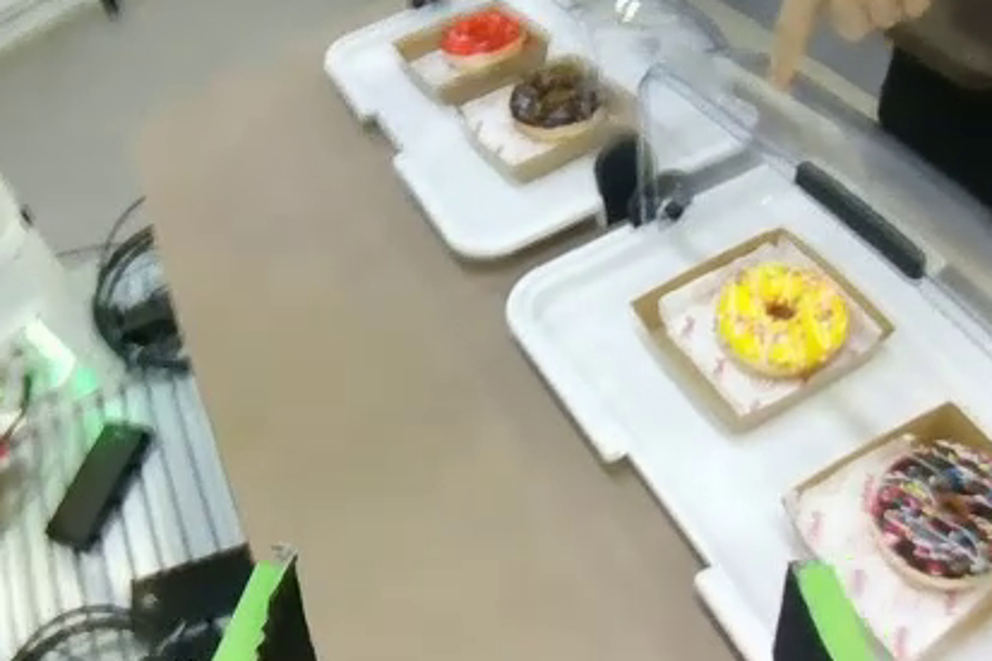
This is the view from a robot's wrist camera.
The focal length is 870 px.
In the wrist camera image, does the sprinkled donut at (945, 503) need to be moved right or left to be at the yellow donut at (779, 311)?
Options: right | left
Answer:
left
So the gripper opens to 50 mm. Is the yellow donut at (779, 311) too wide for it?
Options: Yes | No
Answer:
Yes
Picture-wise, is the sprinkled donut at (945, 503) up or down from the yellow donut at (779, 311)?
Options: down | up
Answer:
down
